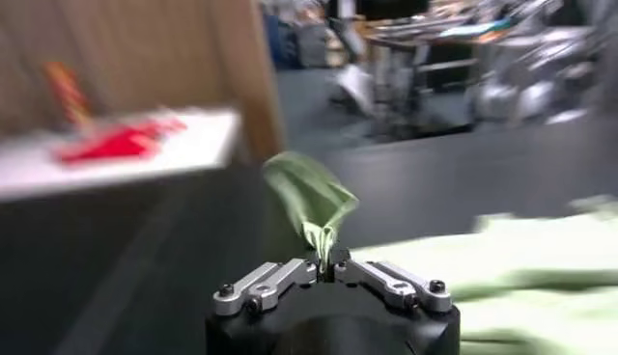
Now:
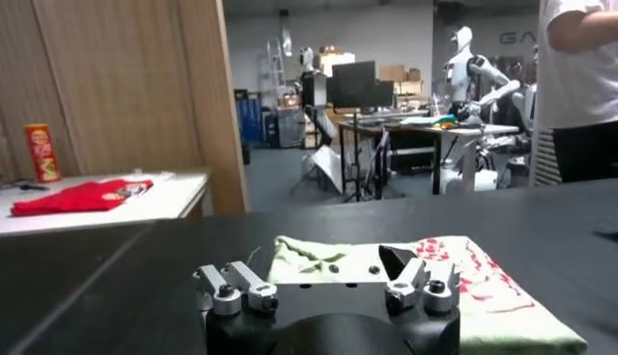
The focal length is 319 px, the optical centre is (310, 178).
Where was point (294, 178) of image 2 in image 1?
[317, 102]
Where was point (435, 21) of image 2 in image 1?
out of view
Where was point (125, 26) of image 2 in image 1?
out of view
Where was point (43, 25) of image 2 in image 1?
out of view
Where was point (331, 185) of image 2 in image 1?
[360, 108]
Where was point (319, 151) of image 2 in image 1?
[344, 71]
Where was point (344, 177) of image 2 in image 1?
[374, 99]
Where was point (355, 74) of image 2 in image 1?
out of view
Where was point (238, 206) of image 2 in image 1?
[272, 142]
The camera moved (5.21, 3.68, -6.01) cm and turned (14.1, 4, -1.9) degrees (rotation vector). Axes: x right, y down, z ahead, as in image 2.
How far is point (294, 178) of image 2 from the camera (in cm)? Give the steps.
Match in image 1: (317, 102)
Lens distortion: small
Without the rotation = (317, 102) rotated by (-14.1, -4, 1.9) degrees = (296, 182)
Disparity in y = 182 - 178 = 4 px, too small to triangulate
Estimated depth ≈ 411.6 cm
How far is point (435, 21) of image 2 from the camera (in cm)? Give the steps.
Match in image 1: out of view, so can't triangulate
Estimated depth ≈ 683.3 cm
